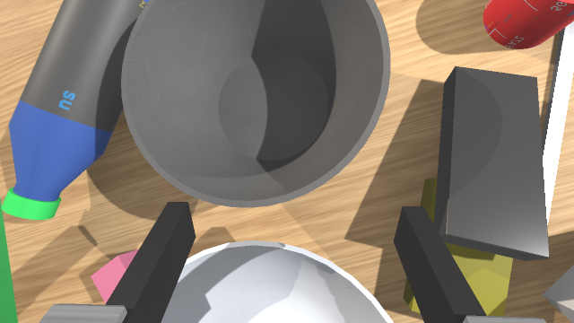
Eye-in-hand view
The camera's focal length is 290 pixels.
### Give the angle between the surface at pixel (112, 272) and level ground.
Around 0°

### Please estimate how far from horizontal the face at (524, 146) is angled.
Around 17°

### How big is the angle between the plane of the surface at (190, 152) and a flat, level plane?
Around 68°

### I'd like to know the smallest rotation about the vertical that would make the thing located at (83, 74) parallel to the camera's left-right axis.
Around 68°

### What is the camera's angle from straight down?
Around 10°

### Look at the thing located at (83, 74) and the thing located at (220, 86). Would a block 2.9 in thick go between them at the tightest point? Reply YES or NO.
NO

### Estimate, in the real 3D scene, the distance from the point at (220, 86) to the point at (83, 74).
Around 3.4 in

